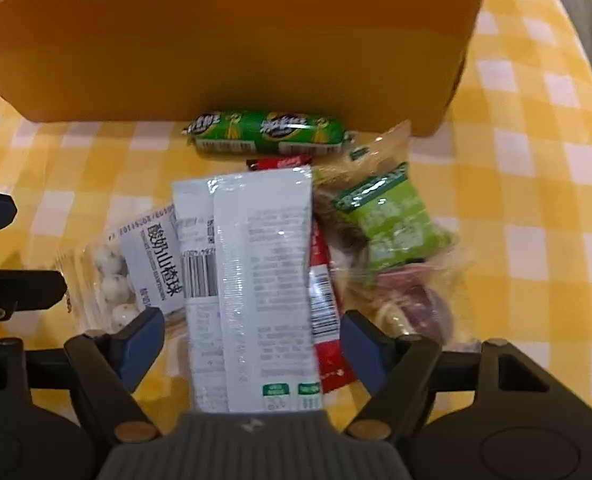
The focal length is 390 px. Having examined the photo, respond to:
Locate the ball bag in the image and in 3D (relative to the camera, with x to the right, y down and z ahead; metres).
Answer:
[137, 263], at (-0.077, 0.012, 0.184)

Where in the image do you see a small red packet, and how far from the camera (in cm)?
[323,316], 16.3 cm

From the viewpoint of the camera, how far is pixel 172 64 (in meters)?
0.183

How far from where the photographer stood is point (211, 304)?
0.164 meters

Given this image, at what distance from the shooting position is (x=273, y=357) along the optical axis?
0.161 m

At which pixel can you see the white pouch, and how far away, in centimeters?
[259, 279], 16.0 centimeters

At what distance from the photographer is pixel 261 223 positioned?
0.156 meters

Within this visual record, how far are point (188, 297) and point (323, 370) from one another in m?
0.065

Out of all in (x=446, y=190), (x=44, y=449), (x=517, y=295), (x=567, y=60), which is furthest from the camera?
(x=567, y=60)

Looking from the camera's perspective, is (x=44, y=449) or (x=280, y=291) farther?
(x=280, y=291)

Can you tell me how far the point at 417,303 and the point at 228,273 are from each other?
0.257ft

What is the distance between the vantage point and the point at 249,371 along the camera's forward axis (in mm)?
161

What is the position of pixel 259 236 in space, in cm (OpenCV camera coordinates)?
(-1.4, -0.1, 15.6)

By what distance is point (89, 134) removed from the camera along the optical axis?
0.235 metres

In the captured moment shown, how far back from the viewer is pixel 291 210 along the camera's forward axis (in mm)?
156

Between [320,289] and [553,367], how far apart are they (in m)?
0.132

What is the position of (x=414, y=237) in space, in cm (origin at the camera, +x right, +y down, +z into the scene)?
(5.0, -0.1, 16.2)

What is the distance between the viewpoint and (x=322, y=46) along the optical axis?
163 mm

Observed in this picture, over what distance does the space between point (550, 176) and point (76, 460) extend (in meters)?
0.254

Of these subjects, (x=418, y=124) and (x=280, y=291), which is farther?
(x=418, y=124)
